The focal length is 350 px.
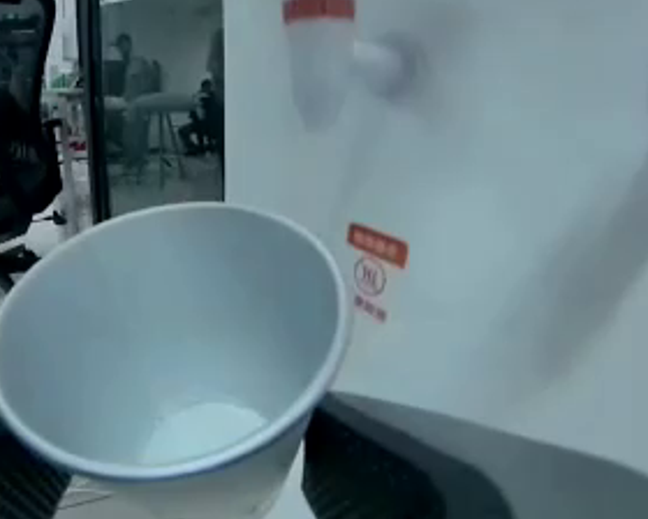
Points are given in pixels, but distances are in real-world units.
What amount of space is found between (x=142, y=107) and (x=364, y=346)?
68.3cm

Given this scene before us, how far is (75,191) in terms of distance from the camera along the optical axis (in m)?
1.073

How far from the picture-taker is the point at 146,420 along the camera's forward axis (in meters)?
0.095

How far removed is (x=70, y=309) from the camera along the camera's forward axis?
2.87 inches

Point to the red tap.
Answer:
(320, 22)

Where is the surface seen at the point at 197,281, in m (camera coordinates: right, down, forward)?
(-0.034, 0.007, 0.093)

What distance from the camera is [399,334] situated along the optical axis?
0.156 m

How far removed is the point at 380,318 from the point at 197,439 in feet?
0.304

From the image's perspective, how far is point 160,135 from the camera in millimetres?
641

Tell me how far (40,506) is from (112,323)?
5.1 cm

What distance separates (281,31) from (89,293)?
0.138 meters

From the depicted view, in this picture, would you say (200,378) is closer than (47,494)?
No

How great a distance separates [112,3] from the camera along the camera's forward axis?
51.5 centimetres

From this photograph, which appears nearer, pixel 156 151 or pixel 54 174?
pixel 156 151

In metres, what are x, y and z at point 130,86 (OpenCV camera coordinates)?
(-0.378, -0.362, 0.590)

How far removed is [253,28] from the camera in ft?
0.500

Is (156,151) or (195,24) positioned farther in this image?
(156,151)

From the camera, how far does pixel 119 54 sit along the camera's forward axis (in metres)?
0.559
